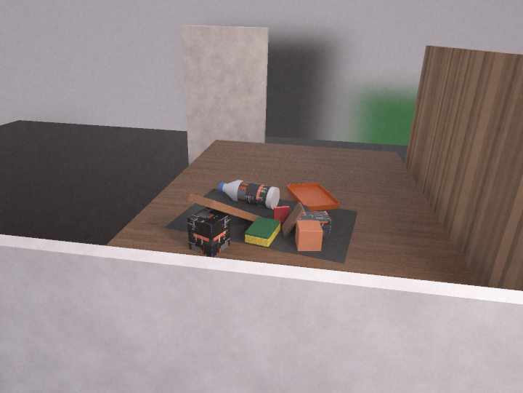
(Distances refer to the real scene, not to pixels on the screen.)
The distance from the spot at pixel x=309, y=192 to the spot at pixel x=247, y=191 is 23.0 cm.
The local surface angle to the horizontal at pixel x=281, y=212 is 90°.
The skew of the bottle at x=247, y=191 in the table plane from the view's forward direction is 65°.
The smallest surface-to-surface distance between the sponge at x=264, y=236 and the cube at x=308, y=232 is 4.8 cm.
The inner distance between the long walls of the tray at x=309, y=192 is 10.7 cm.
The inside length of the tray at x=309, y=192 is 17.1 cm.
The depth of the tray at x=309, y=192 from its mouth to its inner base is 1.3 cm.
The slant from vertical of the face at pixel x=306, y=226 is 90°.
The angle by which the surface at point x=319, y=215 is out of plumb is 90°.
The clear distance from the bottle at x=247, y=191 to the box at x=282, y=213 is 7.3 cm.
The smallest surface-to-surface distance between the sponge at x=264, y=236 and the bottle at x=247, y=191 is 8.7 cm.
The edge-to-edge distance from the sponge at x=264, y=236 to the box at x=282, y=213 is 1.3 cm.
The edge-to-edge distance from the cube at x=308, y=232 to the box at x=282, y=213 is 7.8 cm.
